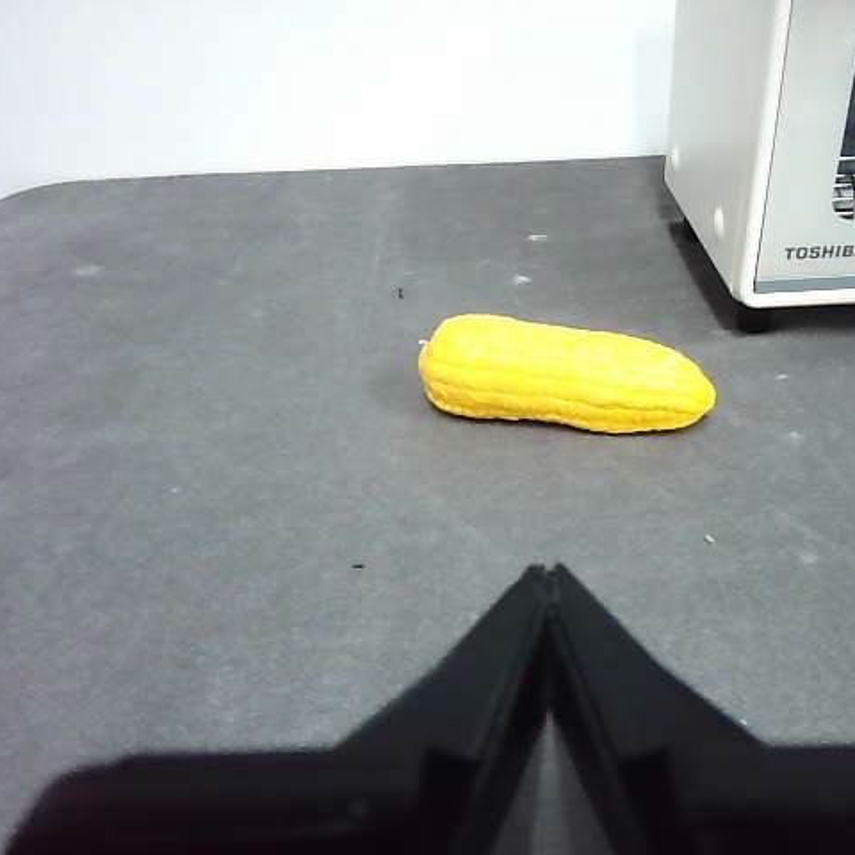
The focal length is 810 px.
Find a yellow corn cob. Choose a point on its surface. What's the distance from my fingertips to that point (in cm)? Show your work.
Where the fingertips would meet: pixel (552, 622), depth: about 12.3 cm
Yellow corn cob: pixel (487, 366), depth: about 35.7 cm
Ahead = object depth - fingertip depth = 35.7 - 12.3 = 23.4 cm
Right of the fingertips: about -2.7 cm
Down from the fingertips: about -5.7 cm
Distance = sqrt(ahead^2 + right^2 + down^2) = sqrt(23.4^2 + (-2.7)^2 + (-5.7)^2) = 24.2 cm
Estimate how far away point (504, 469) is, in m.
0.35
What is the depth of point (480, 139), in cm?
72.3
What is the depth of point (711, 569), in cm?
29.5
